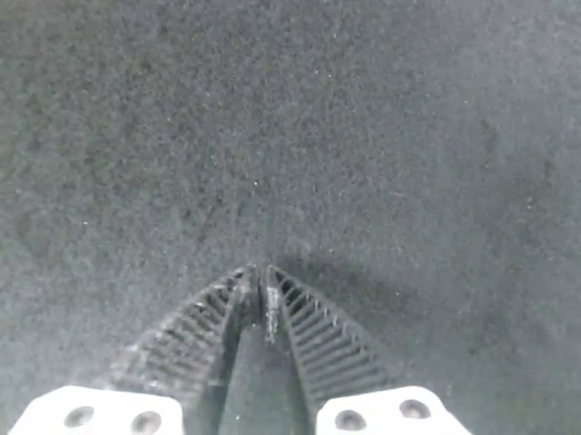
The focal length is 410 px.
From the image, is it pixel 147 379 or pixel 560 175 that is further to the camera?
pixel 560 175

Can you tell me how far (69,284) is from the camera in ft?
0.42

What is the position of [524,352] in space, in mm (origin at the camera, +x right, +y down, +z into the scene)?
(79, 47, 137)

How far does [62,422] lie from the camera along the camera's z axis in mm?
69

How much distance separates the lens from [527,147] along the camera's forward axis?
0.14 meters

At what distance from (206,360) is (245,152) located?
0.232 feet

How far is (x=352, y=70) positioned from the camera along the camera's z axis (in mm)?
141

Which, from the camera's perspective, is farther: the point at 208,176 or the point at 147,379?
the point at 208,176

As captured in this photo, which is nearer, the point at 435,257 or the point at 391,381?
the point at 391,381

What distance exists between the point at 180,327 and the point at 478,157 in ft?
0.36

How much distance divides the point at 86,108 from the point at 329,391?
4.42 inches

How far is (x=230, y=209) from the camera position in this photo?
0.13 meters

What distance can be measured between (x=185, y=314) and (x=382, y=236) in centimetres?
6.9

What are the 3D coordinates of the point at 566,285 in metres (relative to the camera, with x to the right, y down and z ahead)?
(0.095, 0.025, 0.139)

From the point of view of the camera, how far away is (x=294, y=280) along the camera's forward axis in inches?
4.61

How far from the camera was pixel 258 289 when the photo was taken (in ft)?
0.41

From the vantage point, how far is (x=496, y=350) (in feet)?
0.45

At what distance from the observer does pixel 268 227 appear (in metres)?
0.13

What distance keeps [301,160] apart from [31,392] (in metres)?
0.11

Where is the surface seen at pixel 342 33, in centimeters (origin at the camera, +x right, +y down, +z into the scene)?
(2.0, -6.1, 14.2)

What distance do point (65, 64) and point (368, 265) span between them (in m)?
0.12
